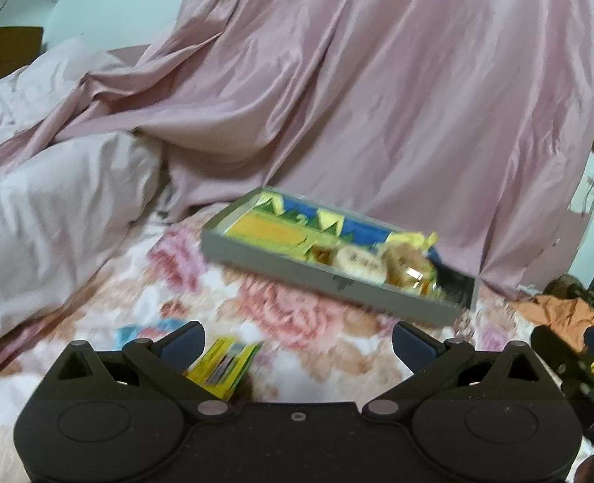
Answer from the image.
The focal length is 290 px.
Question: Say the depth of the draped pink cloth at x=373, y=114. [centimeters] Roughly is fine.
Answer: 60 cm

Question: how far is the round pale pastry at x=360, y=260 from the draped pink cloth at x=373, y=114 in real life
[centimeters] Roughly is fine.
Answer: 39 cm

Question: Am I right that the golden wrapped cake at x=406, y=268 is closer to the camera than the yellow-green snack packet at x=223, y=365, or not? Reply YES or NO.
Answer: NO

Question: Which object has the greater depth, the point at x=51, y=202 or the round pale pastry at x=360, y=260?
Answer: The round pale pastry at x=360, y=260

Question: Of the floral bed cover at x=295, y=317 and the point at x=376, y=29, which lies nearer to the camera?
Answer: The floral bed cover at x=295, y=317

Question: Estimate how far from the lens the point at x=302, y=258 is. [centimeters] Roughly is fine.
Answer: 41 cm

